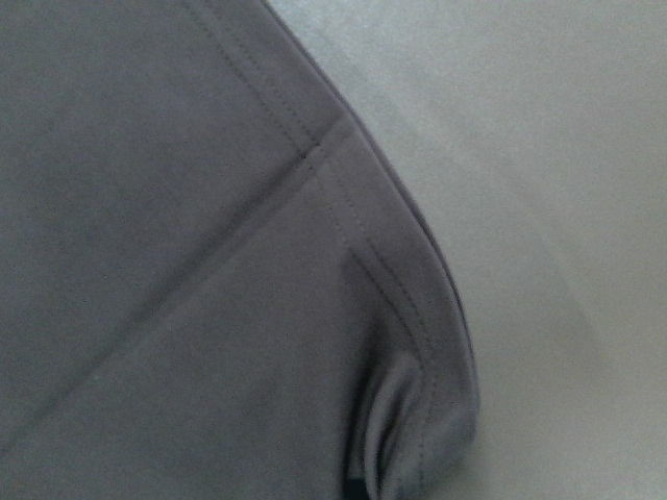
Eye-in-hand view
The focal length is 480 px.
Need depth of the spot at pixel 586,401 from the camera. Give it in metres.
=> 0.155 m
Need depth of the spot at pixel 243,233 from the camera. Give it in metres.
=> 0.163 m
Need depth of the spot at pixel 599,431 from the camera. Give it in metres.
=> 0.154 m
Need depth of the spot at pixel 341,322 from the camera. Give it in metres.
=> 0.159 m
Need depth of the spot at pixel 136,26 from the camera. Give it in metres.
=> 0.169 m
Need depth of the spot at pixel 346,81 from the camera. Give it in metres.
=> 0.165 m
